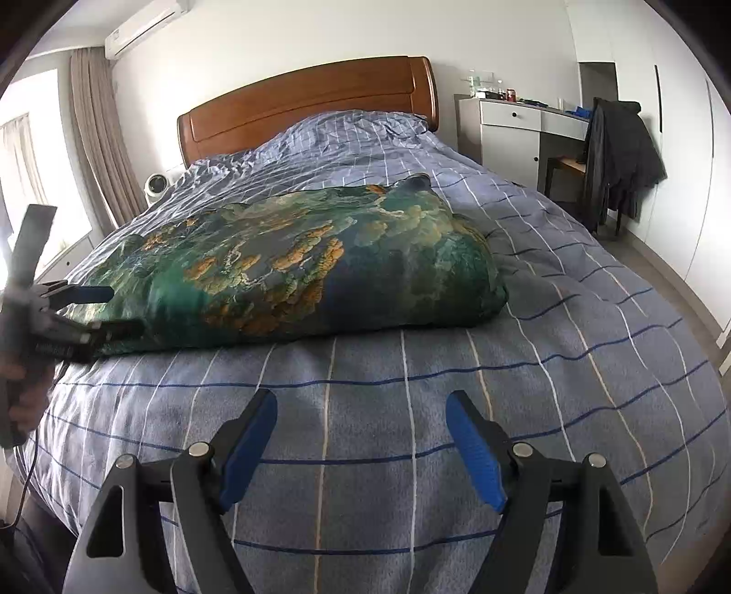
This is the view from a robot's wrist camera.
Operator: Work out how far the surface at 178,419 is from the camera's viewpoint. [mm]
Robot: 172 mm
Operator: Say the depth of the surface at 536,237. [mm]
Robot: 293 mm
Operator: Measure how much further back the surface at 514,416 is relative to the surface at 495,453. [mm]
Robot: 76 mm
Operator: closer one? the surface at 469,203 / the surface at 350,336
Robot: the surface at 350,336
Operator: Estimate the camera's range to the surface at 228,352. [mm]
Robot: 222 mm
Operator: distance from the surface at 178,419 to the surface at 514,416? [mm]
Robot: 235 mm
